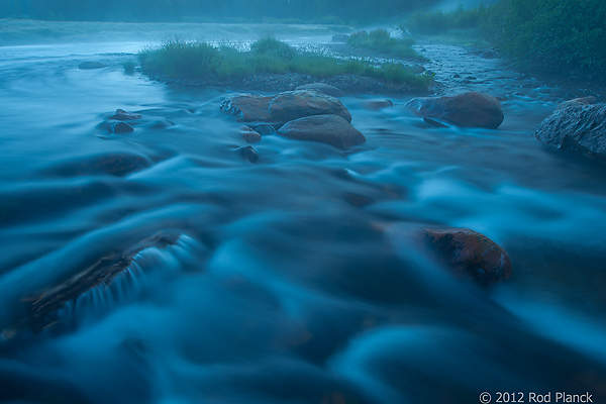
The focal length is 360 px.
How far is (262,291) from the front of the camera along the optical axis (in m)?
2.55

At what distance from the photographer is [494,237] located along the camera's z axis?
129 inches

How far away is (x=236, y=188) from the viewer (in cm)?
421

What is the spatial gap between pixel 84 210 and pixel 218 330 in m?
2.15

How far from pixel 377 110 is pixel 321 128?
310cm

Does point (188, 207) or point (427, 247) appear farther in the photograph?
point (188, 207)

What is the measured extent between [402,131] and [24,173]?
5.88 metres

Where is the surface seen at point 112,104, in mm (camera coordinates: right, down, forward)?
(-4411, -2258, 8273)

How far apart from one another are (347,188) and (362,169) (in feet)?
2.66

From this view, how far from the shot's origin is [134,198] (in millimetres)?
3781

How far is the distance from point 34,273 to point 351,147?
4485 mm

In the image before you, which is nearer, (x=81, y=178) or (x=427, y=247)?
(x=427, y=247)

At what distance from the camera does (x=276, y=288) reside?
2.60 meters

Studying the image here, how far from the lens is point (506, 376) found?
1938mm

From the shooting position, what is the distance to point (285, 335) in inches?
84.7

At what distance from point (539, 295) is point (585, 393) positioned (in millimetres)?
794

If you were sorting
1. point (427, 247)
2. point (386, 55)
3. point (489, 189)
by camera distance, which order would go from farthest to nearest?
point (386, 55), point (489, 189), point (427, 247)

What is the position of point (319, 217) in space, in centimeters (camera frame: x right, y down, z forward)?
(17, 16, 355)

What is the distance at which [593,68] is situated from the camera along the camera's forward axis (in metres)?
10.1

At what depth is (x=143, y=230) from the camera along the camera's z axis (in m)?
3.03

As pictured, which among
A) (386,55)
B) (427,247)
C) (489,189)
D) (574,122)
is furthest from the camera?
(386,55)

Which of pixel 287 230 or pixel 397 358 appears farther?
pixel 287 230

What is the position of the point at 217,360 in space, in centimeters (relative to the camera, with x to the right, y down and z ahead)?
(-47, 88, 198)
